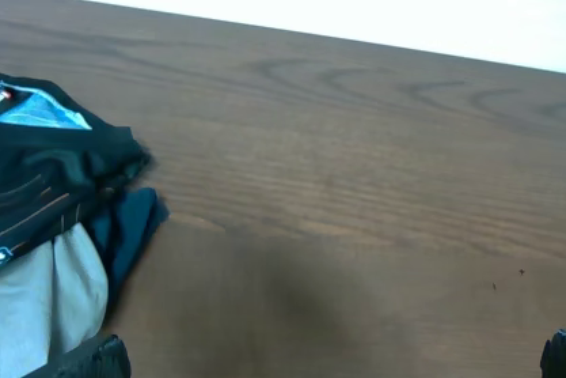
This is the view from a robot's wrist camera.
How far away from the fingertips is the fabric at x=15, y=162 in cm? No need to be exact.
about 31 centimeters
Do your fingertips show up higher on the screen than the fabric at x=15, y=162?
no
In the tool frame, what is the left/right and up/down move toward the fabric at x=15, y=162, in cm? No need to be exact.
left: 22 centimeters and down: 4 centimeters
